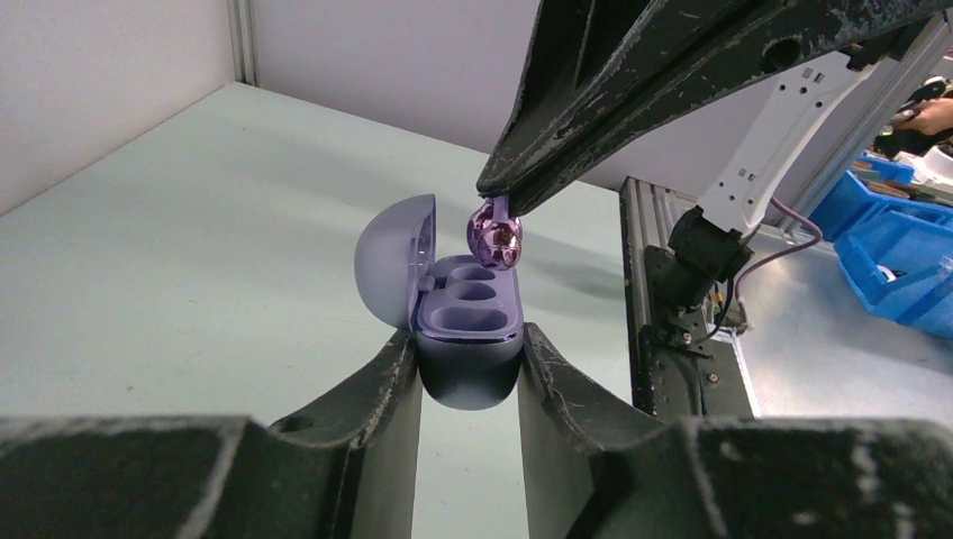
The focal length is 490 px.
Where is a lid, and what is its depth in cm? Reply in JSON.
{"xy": [398, 236], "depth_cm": 13.5}
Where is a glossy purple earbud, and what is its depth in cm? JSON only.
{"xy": [495, 230], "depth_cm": 13.4}
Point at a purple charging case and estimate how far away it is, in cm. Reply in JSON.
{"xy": [447, 300], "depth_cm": 13.0}
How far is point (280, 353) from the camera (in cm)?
46.5
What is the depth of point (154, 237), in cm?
53.8
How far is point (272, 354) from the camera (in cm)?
46.3
